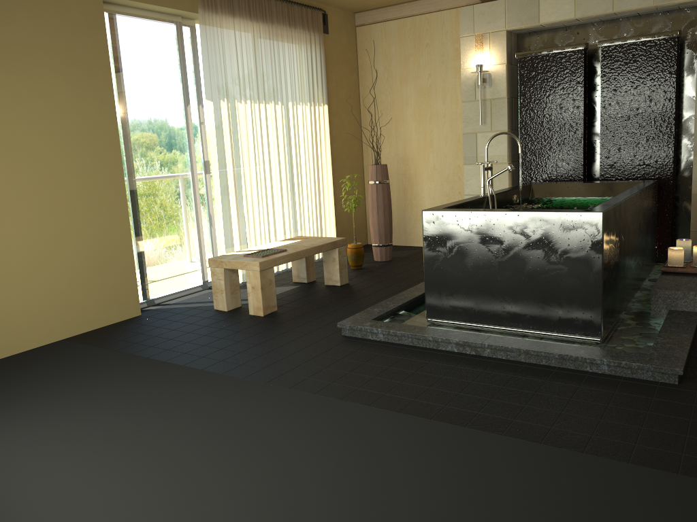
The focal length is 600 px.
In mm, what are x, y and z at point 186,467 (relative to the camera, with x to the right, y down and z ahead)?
(-619, 823, 2301)

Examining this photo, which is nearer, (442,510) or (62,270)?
(442,510)

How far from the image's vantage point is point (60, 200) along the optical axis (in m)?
4.03

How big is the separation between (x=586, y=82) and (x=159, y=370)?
4.35m

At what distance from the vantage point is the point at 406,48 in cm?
656

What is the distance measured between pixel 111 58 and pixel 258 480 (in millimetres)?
3542

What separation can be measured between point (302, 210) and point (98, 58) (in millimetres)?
2504

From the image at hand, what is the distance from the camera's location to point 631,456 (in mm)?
2187

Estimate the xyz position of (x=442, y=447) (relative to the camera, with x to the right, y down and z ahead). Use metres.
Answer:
(0.36, 0.76, 2.33)

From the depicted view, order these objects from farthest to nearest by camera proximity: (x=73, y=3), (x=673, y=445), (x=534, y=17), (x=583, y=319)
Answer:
1. (x=534, y=17)
2. (x=73, y=3)
3. (x=583, y=319)
4. (x=673, y=445)

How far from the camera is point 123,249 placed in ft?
14.6

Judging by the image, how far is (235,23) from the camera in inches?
206

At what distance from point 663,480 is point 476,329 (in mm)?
1740

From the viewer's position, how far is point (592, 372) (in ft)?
9.74

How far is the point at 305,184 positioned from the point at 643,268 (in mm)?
3212

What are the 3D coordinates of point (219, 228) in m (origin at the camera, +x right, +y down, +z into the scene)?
(-1.11, -0.20, 5.18)

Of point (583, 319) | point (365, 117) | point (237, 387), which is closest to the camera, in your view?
point (237, 387)

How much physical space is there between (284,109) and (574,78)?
2.68m

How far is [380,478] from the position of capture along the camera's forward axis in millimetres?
2141

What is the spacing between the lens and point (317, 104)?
20.6 feet

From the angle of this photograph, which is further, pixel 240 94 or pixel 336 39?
pixel 336 39

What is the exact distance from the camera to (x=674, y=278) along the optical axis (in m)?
3.91

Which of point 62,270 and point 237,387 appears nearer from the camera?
point 237,387
